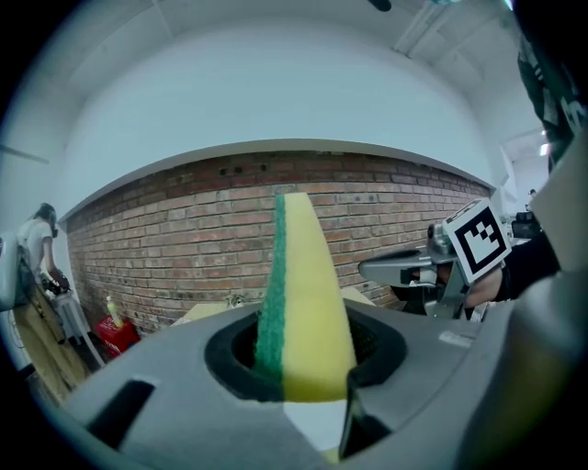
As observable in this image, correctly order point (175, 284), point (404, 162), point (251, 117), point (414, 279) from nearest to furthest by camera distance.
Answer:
1. point (414, 279)
2. point (251, 117)
3. point (175, 284)
4. point (404, 162)

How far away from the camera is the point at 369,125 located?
1.649 feet

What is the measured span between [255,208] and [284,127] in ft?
1.190

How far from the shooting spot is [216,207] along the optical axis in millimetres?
581

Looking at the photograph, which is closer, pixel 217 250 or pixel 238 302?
pixel 238 302

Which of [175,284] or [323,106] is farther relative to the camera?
[175,284]

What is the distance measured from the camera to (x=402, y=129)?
526mm

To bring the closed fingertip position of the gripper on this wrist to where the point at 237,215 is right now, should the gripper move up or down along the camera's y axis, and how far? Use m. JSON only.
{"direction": "up", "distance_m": 0.137}

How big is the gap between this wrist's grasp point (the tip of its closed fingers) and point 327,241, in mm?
559

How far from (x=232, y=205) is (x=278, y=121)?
0.406 meters

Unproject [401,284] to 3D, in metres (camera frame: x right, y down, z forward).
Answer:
(0.131, 0.064, 0.146)

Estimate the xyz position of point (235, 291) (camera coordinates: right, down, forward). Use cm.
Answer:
(-29.6, 27.9, 60.8)

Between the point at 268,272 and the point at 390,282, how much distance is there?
54.3 cm

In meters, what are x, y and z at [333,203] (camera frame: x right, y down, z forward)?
(0.172, -0.147, 0.646)

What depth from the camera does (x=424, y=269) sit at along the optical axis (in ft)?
0.418

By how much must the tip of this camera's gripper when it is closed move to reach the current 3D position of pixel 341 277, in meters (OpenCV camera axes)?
(0.216, 0.170, 0.559)

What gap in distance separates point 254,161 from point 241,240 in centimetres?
37.3

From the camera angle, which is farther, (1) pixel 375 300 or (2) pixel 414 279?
(1) pixel 375 300

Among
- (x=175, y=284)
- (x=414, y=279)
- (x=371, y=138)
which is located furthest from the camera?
(x=175, y=284)

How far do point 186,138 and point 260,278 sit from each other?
0.706m

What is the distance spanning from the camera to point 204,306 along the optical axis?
1.821 ft

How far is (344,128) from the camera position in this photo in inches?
19.31

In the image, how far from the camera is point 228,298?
60.0cm

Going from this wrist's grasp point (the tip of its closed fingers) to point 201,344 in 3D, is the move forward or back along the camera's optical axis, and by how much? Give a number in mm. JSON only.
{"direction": "back", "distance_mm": 63}

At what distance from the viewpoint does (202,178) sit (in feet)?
1.852

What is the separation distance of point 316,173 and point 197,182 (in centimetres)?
57.5

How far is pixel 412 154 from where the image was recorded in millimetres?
559
